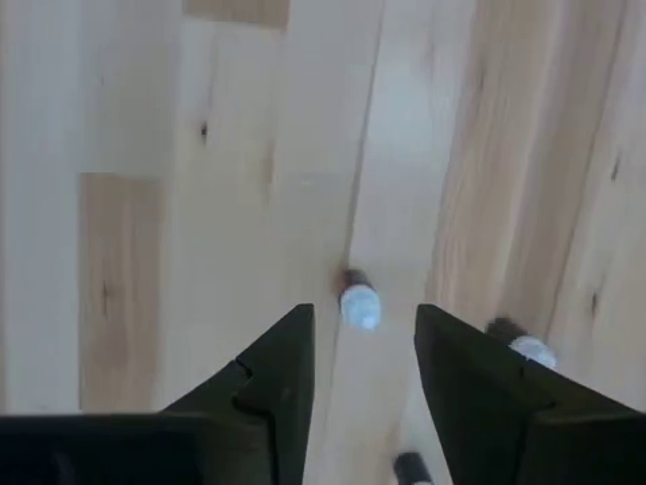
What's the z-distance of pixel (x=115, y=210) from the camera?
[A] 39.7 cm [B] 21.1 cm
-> [B] 21.1 cm
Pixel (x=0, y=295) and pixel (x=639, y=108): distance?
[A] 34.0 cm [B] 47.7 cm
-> [A] 34.0 cm
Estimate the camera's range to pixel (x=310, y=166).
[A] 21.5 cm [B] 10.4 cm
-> [A] 21.5 cm
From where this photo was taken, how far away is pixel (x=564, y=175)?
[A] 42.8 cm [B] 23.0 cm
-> [B] 23.0 cm
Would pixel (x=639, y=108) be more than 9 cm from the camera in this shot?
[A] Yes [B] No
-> [A] Yes
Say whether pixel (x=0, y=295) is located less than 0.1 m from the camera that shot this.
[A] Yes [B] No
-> [B] No
